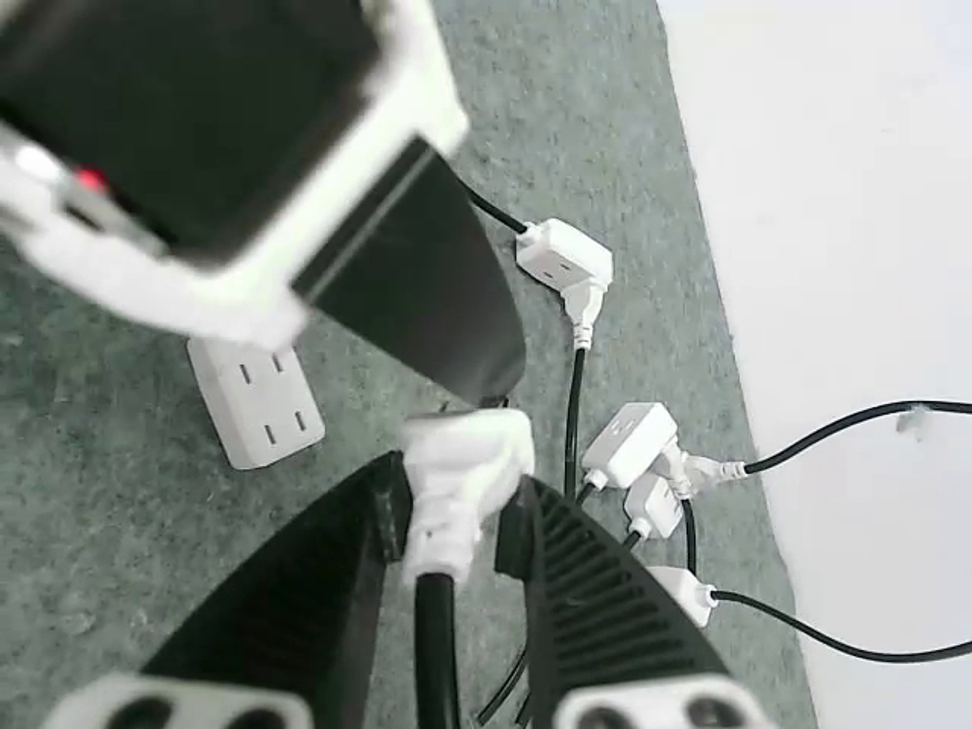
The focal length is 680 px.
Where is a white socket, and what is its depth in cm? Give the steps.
Pixel: (260, 401)
Endpoints: (209, 410), (304, 374)
Apparent size = √((304 − 209)² + (410 − 374)²) = 102 px
Actual size ≈ 3.4 cm
Depth = focal length × actual size ÷ apparent size = 680 × 3.4 ÷ 102 = 22.7 cm
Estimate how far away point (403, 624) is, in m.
0.278
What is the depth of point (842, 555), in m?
0.478
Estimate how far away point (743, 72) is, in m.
0.480
